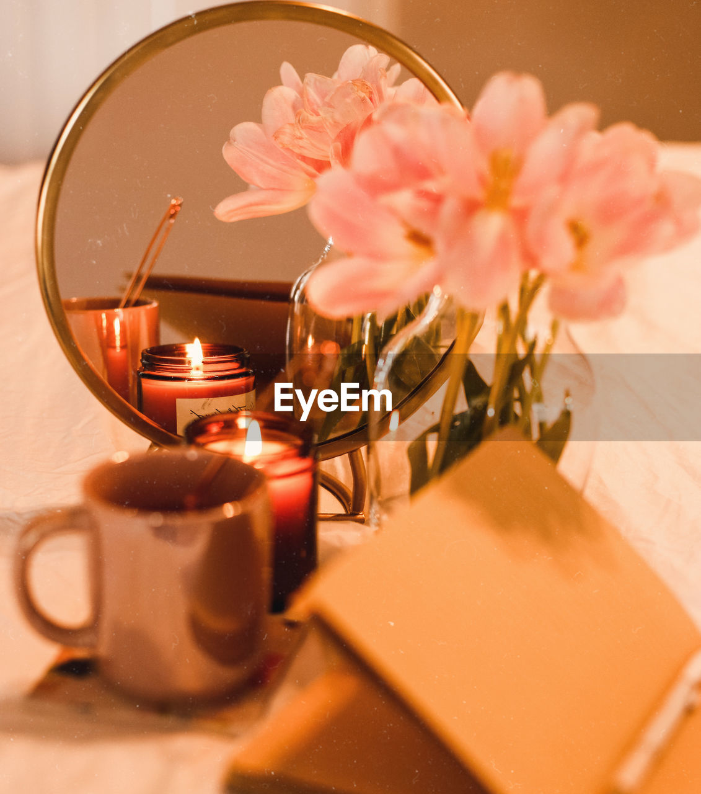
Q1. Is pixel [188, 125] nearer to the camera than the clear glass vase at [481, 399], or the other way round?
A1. the clear glass vase at [481, 399]

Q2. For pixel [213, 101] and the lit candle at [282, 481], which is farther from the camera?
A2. pixel [213, 101]

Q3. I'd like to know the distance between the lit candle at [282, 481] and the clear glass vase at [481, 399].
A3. approximately 10 cm

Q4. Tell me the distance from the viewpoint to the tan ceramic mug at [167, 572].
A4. approximately 45 cm

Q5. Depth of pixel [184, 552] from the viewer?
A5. approximately 45 cm

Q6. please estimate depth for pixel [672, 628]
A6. approximately 48 cm

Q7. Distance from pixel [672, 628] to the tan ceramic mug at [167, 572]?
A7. approximately 22 cm

